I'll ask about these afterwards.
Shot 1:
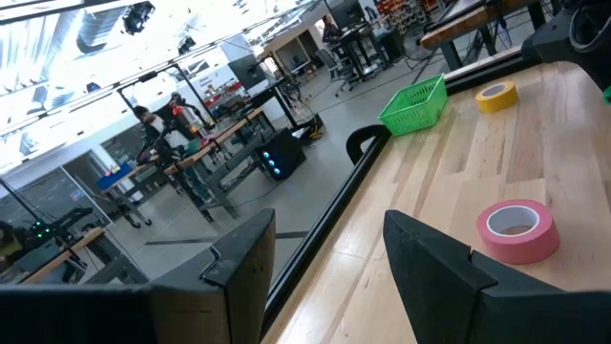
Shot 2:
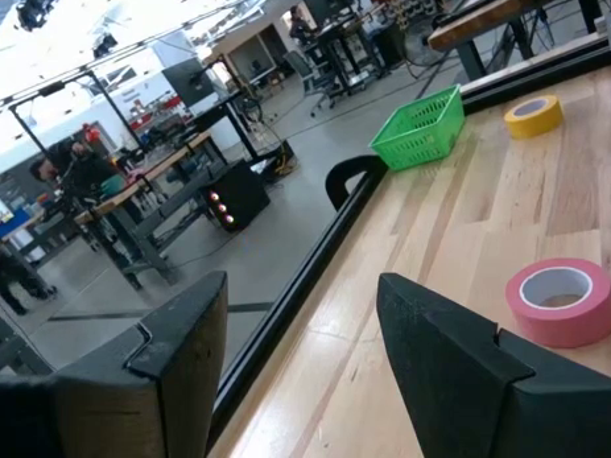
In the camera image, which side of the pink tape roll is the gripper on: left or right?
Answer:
left
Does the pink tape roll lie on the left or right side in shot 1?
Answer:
right
